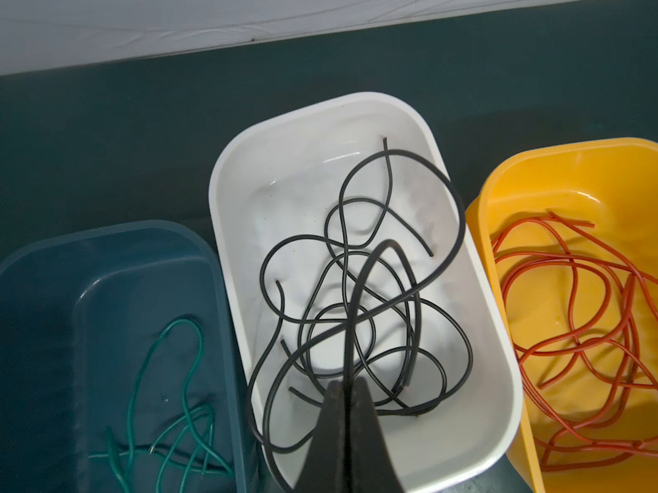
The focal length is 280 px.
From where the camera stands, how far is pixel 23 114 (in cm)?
29.3

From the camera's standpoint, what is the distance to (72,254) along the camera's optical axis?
0.697ft

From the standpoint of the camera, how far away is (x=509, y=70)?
27.4cm

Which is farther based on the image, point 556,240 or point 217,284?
point 556,240

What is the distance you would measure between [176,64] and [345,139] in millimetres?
202

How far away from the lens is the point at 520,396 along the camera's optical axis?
166mm

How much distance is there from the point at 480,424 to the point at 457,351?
0.05 m

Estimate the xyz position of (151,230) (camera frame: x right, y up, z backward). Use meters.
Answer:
(-0.122, 0.010, -0.200)

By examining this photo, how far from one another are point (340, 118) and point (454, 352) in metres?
0.20

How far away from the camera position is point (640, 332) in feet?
0.75

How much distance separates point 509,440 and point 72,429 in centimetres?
31.9

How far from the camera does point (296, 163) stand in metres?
0.25

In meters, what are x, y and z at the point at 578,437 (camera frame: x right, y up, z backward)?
(0.188, -0.134, -0.206)

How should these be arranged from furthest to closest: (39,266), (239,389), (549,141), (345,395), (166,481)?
(549,141) > (166,481) > (39,266) > (239,389) > (345,395)

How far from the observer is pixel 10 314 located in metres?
0.21

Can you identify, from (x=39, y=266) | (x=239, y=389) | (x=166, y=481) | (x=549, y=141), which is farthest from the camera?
(x=549, y=141)

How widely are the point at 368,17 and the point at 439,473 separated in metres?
0.38

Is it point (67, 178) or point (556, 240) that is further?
point (67, 178)

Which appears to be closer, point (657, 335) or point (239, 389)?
point (239, 389)

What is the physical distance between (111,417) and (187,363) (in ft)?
0.23

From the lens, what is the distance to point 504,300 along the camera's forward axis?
0.23m

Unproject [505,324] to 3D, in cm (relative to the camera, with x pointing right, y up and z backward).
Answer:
(11.4, -4.7, -17.7)

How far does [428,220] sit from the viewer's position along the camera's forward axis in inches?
8.76
